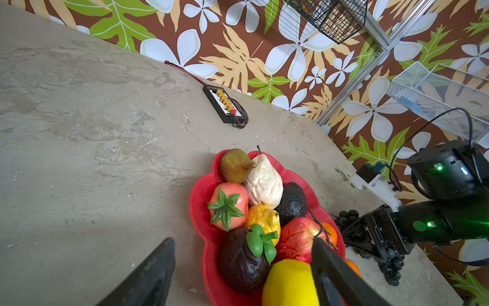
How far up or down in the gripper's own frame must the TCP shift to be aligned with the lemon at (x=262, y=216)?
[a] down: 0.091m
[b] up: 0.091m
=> [a] down: 0.091m
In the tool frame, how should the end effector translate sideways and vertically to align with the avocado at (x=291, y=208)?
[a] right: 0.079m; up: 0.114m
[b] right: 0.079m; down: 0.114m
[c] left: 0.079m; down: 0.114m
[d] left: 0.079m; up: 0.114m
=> [b] right: 0.079m; down: 0.114m
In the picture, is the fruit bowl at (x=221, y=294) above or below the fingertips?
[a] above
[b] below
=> [b] below
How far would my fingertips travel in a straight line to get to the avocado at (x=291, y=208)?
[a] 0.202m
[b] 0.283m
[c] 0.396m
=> [a] 0.202m
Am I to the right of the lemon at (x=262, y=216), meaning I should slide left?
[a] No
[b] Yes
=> [a] No
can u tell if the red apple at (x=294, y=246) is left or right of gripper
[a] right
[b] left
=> [a] right
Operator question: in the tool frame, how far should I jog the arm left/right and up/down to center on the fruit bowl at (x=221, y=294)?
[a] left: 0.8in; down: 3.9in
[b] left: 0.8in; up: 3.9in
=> [a] left: 0.8in; down: 3.9in
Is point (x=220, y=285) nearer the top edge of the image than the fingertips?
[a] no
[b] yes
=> [a] no
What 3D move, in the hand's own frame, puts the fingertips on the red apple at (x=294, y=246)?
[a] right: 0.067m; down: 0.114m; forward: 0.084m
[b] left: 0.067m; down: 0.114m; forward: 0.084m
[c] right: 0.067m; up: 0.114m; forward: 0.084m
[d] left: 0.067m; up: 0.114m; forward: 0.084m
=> [a] right: 0.067m; down: 0.114m; forward: 0.084m
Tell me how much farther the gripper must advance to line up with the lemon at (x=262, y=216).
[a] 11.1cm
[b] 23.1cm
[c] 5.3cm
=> [a] 11.1cm
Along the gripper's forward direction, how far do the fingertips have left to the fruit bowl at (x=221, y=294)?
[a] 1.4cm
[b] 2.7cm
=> [b] 2.7cm
